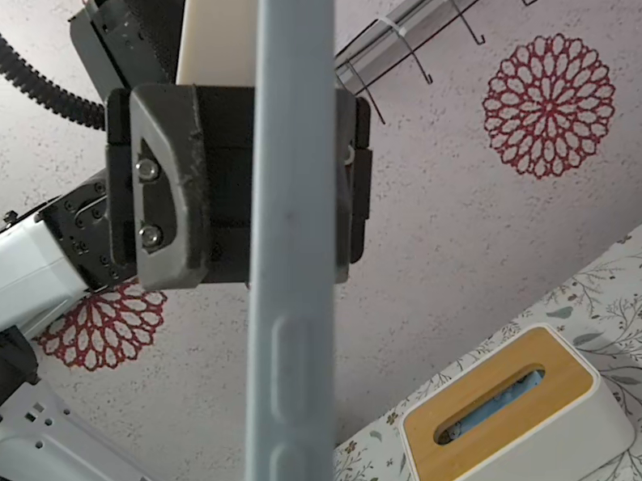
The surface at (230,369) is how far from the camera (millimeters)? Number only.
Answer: 776
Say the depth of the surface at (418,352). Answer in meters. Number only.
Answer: 0.794
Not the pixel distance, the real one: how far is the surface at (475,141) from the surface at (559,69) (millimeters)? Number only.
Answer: 134
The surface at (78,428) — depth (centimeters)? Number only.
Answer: 43.9
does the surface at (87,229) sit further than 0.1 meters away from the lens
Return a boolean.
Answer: True
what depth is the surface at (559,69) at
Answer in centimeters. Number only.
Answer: 71.7
